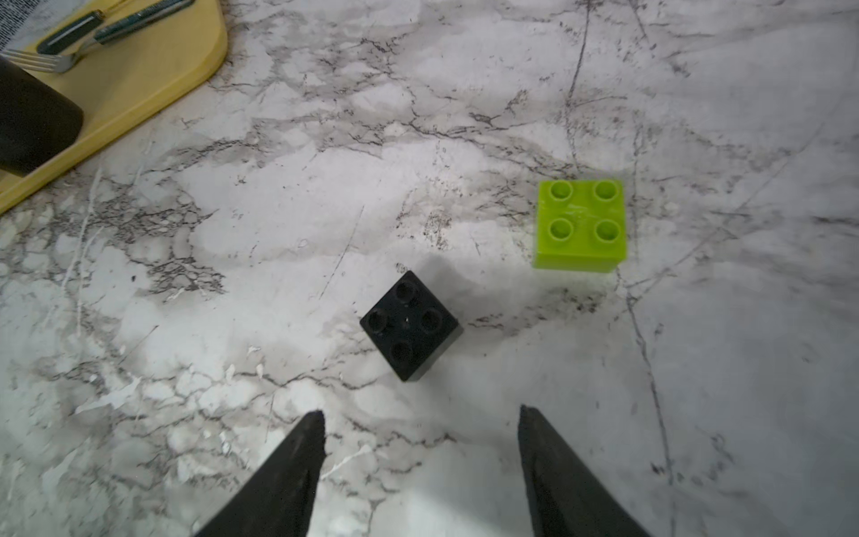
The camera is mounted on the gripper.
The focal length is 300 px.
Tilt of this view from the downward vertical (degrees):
22 deg
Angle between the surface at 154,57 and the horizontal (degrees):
2 deg
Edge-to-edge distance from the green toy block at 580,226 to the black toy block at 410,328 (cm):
4.0 cm
